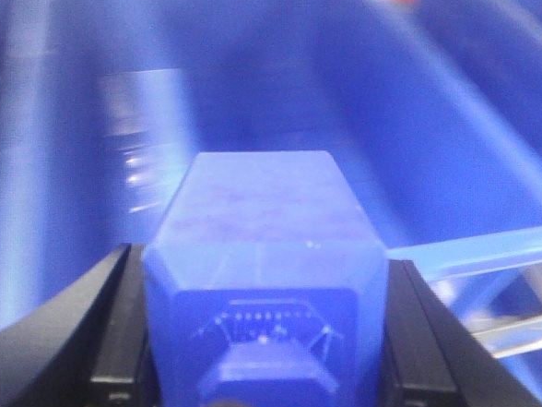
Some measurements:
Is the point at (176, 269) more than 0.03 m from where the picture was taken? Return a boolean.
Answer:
True
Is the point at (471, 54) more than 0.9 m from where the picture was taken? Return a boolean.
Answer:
False
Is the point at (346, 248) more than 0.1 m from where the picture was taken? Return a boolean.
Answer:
False
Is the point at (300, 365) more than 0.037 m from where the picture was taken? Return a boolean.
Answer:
True
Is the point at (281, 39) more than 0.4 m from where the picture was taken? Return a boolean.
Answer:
True
